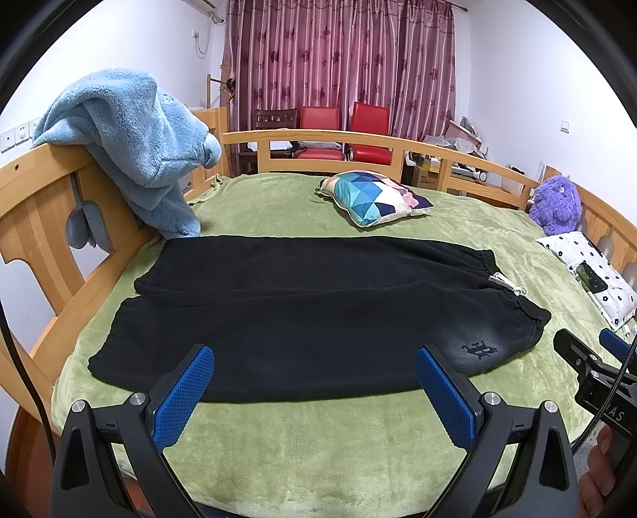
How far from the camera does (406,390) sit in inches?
12.52

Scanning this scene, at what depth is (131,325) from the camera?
1.156 feet

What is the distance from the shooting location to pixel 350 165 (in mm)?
1093

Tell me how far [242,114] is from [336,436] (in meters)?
2.650

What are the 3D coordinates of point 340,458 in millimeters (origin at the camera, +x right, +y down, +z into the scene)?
(30, 222, 240)

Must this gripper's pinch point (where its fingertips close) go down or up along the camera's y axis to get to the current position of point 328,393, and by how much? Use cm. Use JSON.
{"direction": "down", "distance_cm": 12.5}

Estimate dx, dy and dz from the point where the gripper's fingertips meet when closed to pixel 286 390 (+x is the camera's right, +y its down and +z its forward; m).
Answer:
(-0.040, 0.119, 0.175)

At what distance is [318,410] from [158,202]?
1.908 ft

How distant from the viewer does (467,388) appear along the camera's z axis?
0.072m

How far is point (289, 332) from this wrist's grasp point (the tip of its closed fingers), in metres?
0.267

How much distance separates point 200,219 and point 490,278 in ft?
2.939

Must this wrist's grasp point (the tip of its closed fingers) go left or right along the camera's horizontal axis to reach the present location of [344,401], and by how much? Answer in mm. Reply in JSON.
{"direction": "right", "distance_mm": 40}

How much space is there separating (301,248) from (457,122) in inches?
103.09

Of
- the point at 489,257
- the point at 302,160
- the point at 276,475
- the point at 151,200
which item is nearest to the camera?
the point at 276,475

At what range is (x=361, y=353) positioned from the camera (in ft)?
1.185

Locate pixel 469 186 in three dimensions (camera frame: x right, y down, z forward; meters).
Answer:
(0.858, -0.503, 1.104)

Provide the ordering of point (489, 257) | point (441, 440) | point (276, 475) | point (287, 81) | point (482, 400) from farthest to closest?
point (287, 81) → point (489, 257) → point (441, 440) → point (276, 475) → point (482, 400)

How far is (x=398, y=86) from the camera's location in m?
1.787

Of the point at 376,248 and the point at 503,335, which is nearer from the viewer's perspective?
the point at 503,335

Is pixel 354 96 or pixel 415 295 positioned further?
pixel 354 96

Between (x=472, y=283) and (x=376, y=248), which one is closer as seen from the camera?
(x=472, y=283)

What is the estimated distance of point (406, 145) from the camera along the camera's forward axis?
1.001 meters

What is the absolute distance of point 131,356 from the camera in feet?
1.016

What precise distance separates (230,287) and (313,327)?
0.641 feet

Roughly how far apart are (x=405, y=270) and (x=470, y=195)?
97.3 cm

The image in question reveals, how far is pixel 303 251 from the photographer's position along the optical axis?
0.597m

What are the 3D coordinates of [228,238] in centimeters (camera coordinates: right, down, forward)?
(-22.2, -9.6, 59.6)
